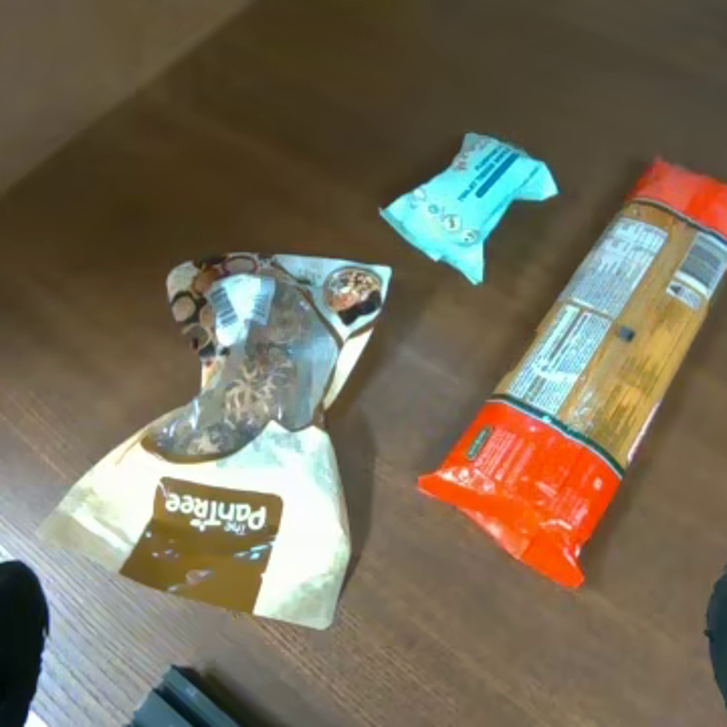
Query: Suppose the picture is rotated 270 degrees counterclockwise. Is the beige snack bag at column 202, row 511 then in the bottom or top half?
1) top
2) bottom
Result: 1
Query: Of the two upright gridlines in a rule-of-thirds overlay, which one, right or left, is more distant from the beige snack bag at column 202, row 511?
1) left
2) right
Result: 2
